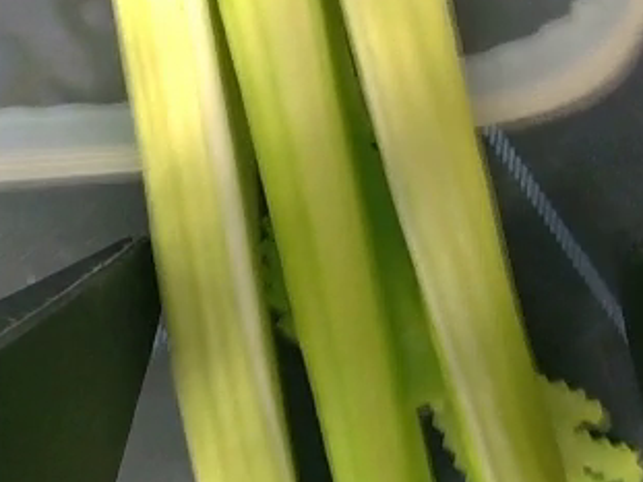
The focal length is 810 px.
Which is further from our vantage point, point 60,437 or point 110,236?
point 110,236

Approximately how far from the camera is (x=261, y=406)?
0.137 meters

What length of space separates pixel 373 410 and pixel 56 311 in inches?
2.12

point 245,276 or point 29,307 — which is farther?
point 245,276

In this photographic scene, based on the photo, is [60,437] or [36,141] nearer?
[60,437]

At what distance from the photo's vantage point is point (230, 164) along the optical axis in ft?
0.419

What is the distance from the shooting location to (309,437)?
161mm

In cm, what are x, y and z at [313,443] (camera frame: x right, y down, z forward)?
(-0.1, 3.9, 16.1)

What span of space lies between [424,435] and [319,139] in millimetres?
66

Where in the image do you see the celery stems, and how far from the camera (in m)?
[340,191], 0.127 m

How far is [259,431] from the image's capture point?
5.42 inches

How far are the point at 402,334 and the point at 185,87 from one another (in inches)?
2.19

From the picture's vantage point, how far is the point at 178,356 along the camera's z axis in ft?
0.452

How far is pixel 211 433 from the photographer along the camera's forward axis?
5.47 inches

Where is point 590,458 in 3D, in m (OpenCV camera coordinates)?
(0.053, 0.043, 0.159)

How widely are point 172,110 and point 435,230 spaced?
0.146ft

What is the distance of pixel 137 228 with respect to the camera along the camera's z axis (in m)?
0.157

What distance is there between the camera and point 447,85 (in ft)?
0.397
